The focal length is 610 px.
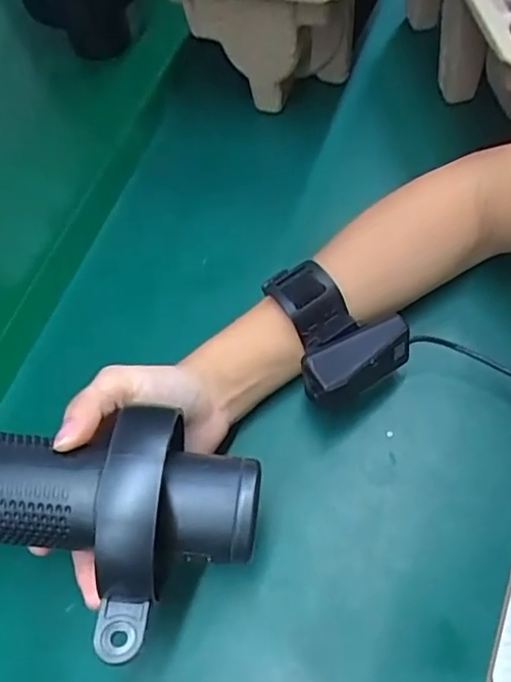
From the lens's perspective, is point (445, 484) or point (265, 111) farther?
point (265, 111)

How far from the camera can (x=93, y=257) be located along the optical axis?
47.7 centimetres

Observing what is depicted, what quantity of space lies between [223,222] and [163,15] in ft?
0.706

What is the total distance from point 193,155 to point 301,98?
0.357ft

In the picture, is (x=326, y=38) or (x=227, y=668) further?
(x=326, y=38)

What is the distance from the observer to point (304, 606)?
0.340 metres

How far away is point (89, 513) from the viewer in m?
0.288

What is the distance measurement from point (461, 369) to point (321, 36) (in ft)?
0.883

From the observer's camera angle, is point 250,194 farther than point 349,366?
Yes

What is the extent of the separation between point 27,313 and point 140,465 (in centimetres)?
24.6

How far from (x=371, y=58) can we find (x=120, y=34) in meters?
0.231

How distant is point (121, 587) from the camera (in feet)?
0.897

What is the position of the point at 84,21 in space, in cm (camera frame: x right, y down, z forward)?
(-14.3, -26.6, 58.1)

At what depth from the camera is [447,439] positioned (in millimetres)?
371

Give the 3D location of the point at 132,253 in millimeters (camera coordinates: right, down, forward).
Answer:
(-90, -62, 479)

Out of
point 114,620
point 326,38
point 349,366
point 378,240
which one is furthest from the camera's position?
point 326,38

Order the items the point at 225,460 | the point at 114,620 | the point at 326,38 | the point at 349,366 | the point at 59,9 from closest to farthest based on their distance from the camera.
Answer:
the point at 114,620
the point at 225,460
the point at 349,366
the point at 326,38
the point at 59,9

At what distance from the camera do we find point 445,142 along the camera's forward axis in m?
0.518

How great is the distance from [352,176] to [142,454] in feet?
1.042

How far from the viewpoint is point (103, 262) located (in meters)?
0.478

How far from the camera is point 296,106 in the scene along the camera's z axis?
0.529 metres

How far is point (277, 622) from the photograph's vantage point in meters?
0.336

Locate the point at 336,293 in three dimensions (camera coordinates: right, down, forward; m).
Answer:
(0.049, -0.027, 0.373)
